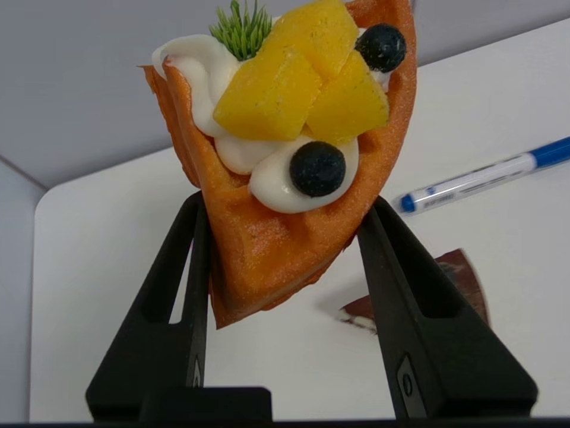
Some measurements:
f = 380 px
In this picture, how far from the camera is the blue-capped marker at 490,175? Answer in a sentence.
The blue-capped marker at 490,175 sits 32.3cm from the camera.
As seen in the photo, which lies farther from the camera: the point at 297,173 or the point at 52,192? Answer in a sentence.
Given the point at 297,173 and the point at 52,192, the farther one from the lens is the point at 52,192.
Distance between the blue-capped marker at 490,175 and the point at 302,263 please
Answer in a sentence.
A string stretched from the blue-capped marker at 490,175 to the point at 302,263 would measure 27.1cm.
